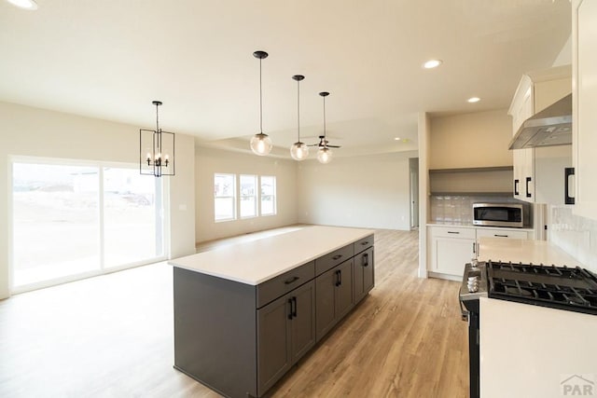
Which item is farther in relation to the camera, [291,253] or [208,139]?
[208,139]

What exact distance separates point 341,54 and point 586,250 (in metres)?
2.44

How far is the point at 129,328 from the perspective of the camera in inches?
115

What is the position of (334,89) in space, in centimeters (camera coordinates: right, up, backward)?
(46, 139, -350)

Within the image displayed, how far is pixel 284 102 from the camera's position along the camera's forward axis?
399 centimetres

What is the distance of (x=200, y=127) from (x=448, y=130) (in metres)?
4.62

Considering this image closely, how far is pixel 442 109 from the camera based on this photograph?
436 centimetres

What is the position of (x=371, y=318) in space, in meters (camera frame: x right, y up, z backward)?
(0.83, -1.36, -3.14)

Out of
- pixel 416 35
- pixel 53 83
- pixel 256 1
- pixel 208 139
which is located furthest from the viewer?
pixel 208 139

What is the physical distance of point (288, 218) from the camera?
11.2 m

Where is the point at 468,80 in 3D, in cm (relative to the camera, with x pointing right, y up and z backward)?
(199, 139, -322)

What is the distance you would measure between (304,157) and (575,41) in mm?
2536

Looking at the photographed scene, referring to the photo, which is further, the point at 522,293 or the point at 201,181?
the point at 201,181

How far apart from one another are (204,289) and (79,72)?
271 cm

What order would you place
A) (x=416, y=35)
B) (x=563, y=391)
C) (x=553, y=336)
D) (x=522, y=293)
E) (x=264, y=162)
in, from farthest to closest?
(x=264, y=162), (x=416, y=35), (x=522, y=293), (x=553, y=336), (x=563, y=391)

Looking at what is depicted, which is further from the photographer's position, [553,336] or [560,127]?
[560,127]

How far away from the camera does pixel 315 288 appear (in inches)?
95.7

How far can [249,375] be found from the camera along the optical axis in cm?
183

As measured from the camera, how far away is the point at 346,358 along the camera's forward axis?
238cm

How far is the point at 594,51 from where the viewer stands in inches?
40.1

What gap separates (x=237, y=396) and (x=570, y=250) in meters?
2.84

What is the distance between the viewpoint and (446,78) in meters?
3.16

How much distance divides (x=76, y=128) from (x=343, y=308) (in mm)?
4993
